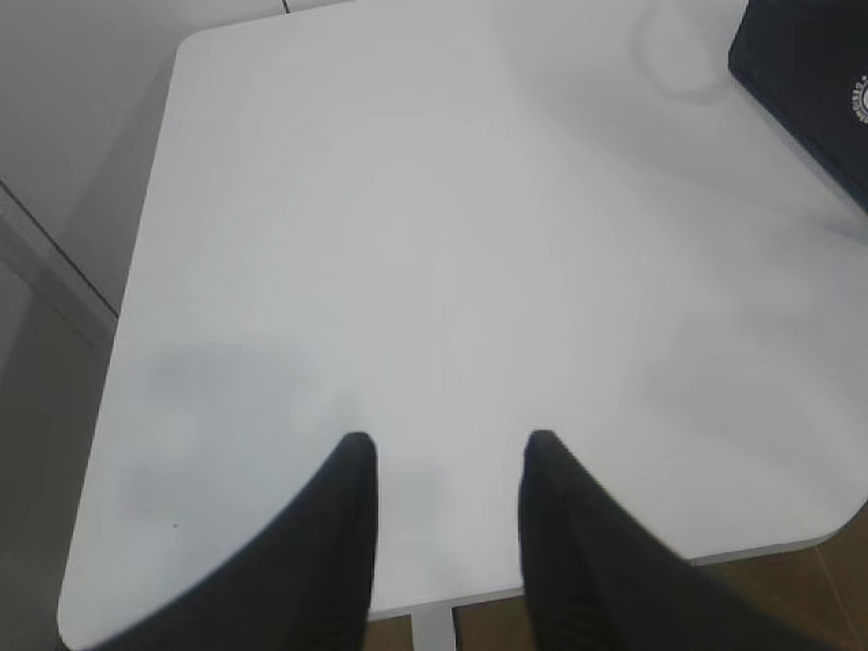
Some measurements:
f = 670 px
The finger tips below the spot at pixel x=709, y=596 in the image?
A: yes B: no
B

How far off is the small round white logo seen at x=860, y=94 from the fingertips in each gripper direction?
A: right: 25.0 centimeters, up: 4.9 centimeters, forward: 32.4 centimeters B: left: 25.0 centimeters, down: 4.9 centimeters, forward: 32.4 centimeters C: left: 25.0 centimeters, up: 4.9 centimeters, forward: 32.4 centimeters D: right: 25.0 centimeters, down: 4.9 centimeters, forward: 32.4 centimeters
A

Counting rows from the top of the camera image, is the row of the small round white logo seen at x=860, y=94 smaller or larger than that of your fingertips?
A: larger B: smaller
B

